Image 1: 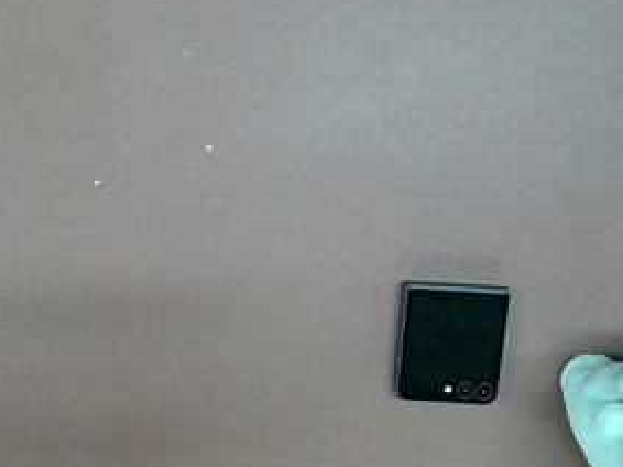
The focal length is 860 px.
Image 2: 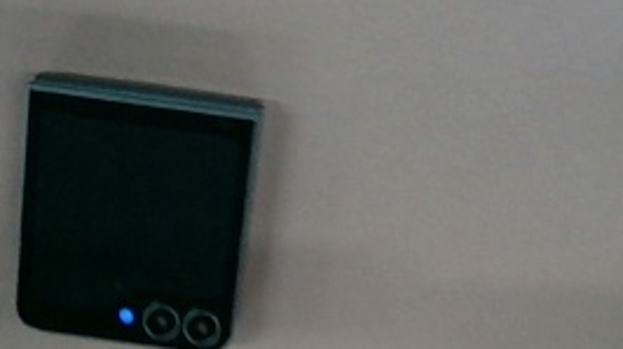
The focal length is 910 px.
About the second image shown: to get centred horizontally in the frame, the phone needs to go right.
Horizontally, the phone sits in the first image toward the right.
